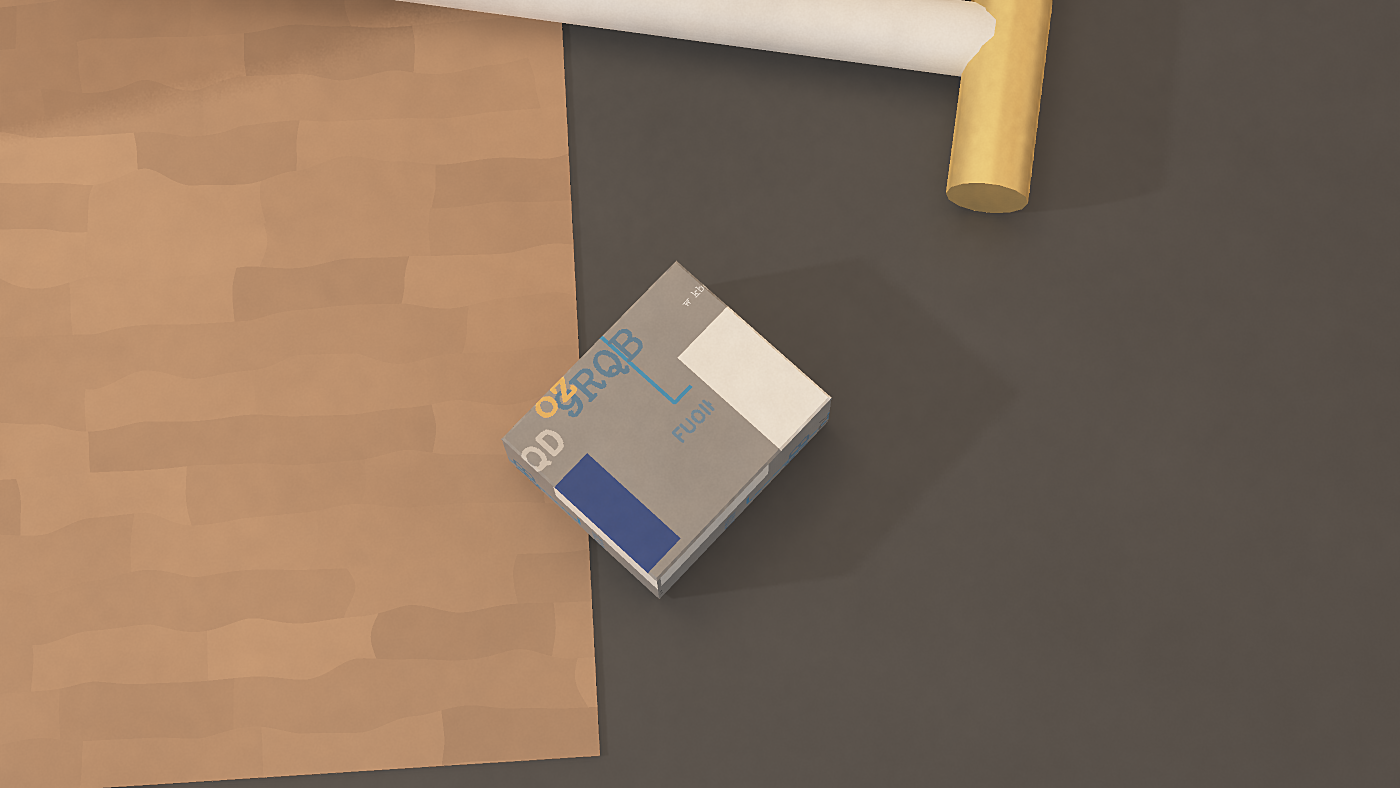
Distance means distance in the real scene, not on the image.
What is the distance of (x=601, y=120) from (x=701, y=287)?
8.4 centimetres

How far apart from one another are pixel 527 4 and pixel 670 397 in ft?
0.486

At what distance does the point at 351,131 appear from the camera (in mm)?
830

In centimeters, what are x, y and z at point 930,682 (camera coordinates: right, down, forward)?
(7.3, 9.1, 77.9)

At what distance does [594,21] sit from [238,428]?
179 mm

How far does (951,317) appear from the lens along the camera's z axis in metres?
0.812

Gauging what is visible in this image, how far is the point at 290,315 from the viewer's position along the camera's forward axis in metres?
0.813

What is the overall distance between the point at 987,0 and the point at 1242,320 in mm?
135

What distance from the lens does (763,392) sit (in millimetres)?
773

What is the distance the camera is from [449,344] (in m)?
0.810

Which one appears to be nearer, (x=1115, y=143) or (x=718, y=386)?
(x=718, y=386)

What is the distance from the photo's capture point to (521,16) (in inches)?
32.72

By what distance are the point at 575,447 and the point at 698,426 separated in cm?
3.9

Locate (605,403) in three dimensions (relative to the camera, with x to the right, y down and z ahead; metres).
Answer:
(-0.030, 0.003, 0.772)

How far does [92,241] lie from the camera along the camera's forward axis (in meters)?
0.821

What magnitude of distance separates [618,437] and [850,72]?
159 millimetres

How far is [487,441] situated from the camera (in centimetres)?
80.1

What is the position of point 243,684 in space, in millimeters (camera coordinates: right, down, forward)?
(-145, 92, 780)

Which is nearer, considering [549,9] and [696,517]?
[696,517]

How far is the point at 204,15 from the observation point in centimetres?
84.2
